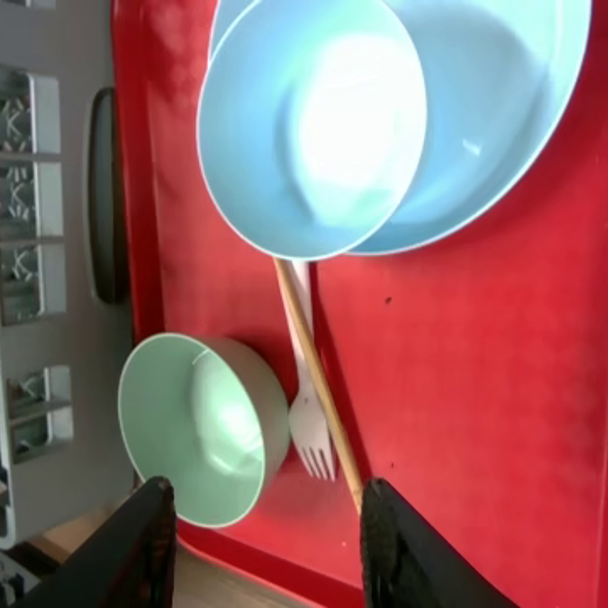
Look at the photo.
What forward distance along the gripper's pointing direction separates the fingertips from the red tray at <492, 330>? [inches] About 6.2 inches.
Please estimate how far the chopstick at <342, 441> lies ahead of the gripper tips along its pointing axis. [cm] About 17.4 centimetres.
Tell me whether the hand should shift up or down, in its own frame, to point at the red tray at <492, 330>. Down.
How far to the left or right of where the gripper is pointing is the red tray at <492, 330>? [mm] 105 millimetres right.
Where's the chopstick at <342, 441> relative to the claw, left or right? Right.
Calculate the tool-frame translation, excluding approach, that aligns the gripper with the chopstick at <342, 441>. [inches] 1.6 inches right, 5.0 inches down.
